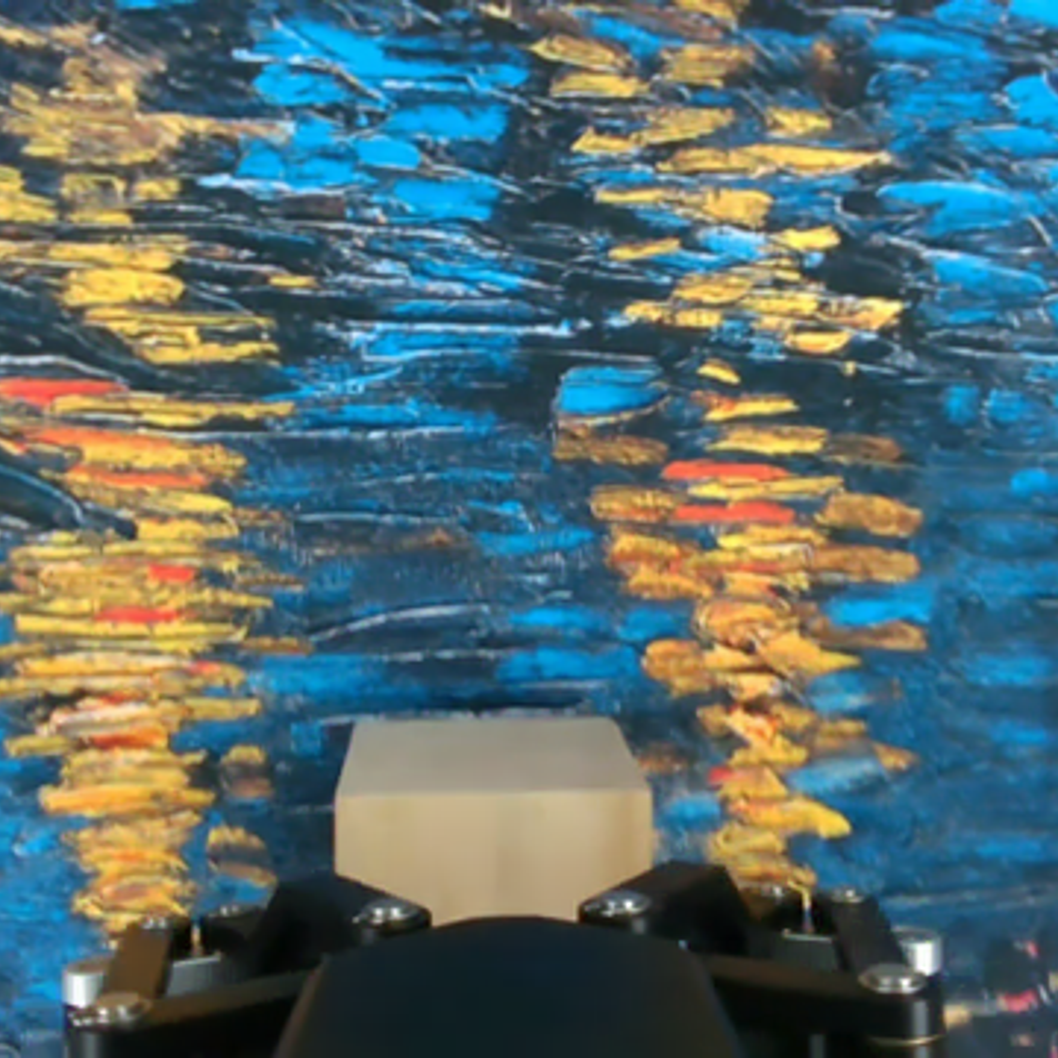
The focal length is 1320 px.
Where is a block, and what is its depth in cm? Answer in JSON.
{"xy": [492, 809], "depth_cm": 24.3}
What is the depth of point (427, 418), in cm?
29.3
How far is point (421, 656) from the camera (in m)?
0.30
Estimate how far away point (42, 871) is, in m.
0.30
